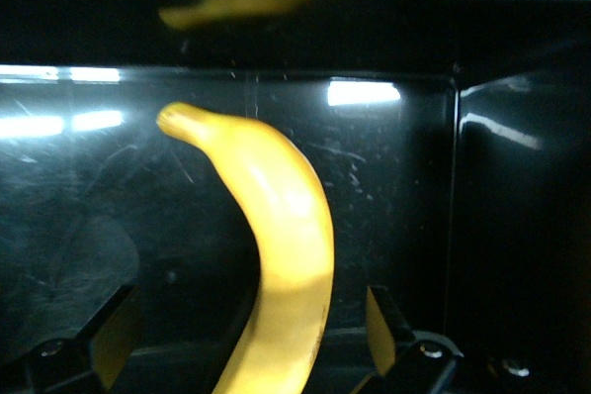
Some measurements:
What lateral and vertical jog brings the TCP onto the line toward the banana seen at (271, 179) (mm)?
8 right; 55 up
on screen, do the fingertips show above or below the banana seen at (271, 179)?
below
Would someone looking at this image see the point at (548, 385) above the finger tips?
no
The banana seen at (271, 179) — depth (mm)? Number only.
164
